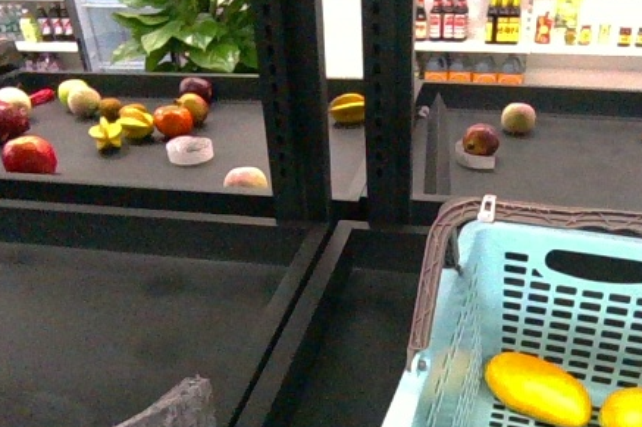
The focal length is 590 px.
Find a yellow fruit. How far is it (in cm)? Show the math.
Location: (534, 386)
Edges: (487, 369), (591, 409)
Apparent size = sqrt((591 - 487)**2 + (409 - 369)**2) = 111 px
Physical size ~ 11.5 cm
Distance = focal length * physical size / apparent size = 590 * 11.5 / 111 = 61.1 cm
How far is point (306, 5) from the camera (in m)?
0.78
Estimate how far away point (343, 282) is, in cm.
87.0
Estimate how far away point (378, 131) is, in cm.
84.2
